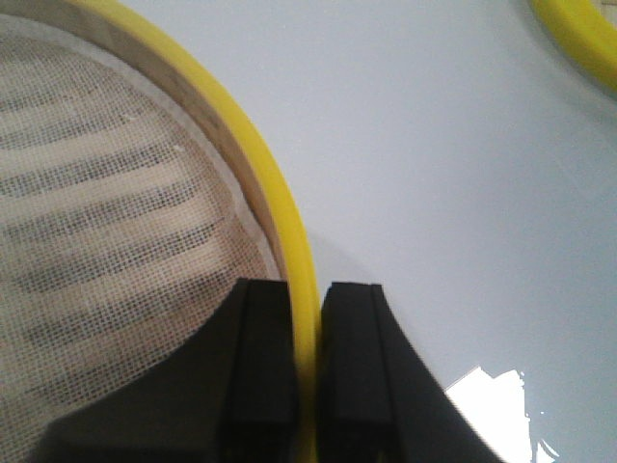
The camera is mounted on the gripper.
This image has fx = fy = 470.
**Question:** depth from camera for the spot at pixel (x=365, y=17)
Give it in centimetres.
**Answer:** Approximately 26.6 centimetres.

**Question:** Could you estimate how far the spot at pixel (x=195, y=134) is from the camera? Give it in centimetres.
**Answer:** Approximately 15.4 centimetres.

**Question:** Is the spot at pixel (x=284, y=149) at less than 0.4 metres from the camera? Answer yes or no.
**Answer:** Yes.

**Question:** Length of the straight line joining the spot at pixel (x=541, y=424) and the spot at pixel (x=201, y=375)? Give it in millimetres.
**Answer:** Approximately 194 millimetres.

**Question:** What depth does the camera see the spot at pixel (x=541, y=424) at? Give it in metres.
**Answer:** Approximately 0.211 metres.

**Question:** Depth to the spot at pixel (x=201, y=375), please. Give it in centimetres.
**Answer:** Approximately 7.6 centimetres.

